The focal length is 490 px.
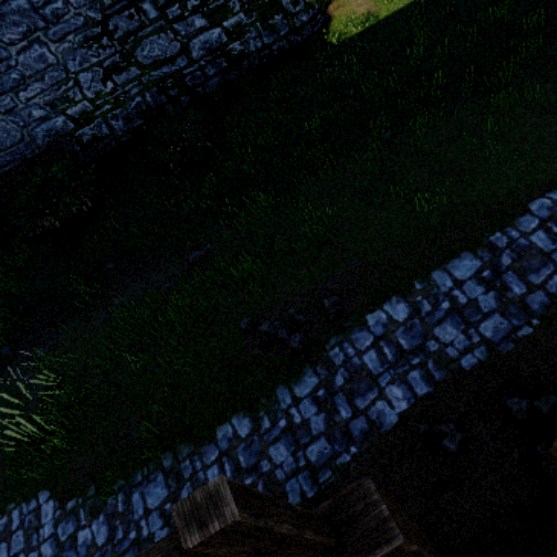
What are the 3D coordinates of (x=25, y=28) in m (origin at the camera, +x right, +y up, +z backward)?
(-5.94, 5.98, -12.66)

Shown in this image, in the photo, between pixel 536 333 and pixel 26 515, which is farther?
pixel 26 515

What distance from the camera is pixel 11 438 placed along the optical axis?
9.99 metres

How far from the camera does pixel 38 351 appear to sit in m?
10.6

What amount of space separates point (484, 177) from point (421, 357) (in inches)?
152

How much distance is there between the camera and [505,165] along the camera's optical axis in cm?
830

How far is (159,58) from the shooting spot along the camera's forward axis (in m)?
14.3

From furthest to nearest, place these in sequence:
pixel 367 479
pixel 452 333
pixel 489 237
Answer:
1. pixel 489 237
2. pixel 452 333
3. pixel 367 479

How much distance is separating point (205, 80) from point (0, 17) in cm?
511

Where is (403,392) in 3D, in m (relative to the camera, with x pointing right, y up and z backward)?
(1.66, -1.50, -6.17)

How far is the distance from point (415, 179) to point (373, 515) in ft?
28.1

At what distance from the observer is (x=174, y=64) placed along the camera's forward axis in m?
14.5

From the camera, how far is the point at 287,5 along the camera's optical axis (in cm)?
1451

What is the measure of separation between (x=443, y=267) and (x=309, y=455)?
3.19 meters

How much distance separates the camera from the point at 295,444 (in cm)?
663

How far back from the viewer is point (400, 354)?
6439mm

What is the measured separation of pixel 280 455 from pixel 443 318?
2910mm

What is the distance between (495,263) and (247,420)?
4.17 metres

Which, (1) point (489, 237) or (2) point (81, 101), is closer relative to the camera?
(1) point (489, 237)

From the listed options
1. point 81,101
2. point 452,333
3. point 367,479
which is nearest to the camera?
point 367,479

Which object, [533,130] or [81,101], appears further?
[81,101]

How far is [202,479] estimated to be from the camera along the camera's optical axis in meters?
7.16

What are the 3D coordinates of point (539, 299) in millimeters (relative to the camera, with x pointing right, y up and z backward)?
(3338, -276, -5842)
